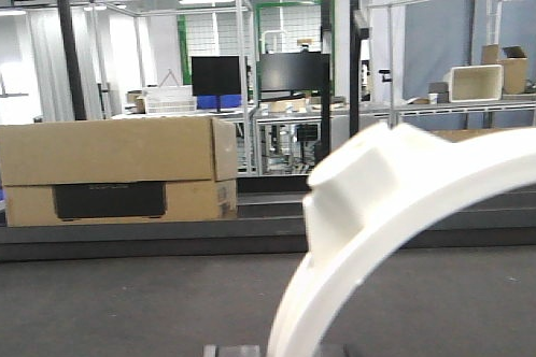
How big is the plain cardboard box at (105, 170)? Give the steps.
Real size: about 48.6 cm
Endpoints: (1, 175), (236, 166)
Size in pixels = sqrt((236 - 1)^2 + (175 - 166)^2) = 235 px
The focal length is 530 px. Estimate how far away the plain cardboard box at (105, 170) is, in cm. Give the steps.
Distance from the camera = focal length * real size / size in pixels = 530 * 48.6 / 235 = 109.6 cm
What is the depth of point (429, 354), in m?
0.695
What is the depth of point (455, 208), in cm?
7.9
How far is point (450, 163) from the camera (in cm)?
8.2
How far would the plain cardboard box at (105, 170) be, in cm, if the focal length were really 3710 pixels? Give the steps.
Distance from the camera = focal length * real size / size in pixels = 3710 * 48.6 / 235 = 767.3 cm
